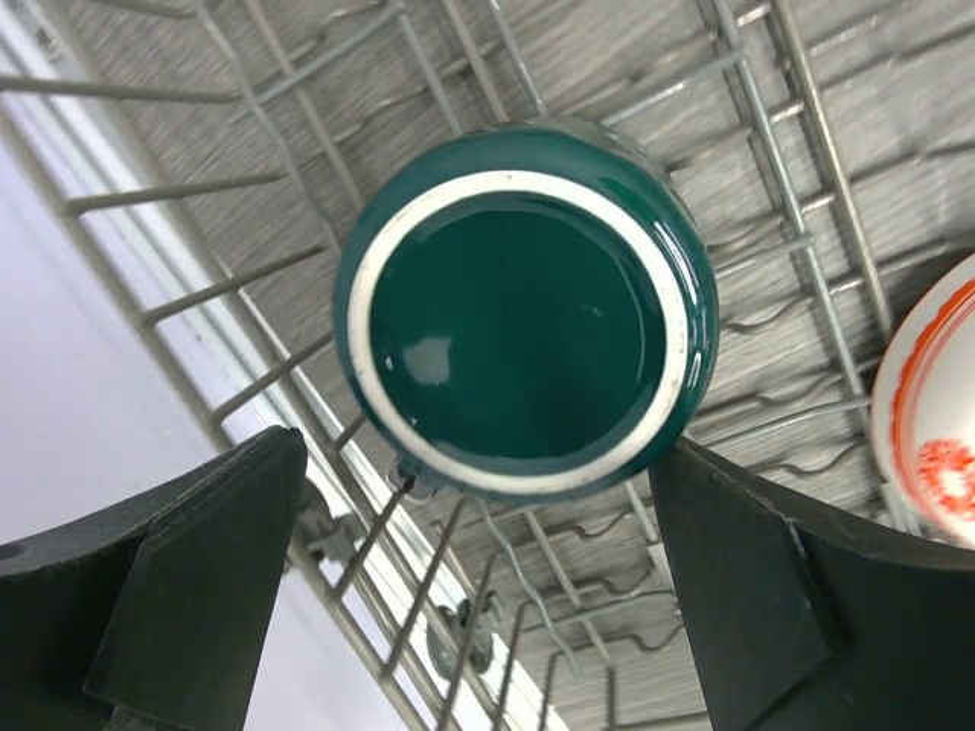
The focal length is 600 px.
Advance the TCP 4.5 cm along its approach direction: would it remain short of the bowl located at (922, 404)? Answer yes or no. No.
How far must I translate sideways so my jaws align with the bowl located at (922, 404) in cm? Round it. 13 to the right
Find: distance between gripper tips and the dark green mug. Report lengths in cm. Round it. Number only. 5
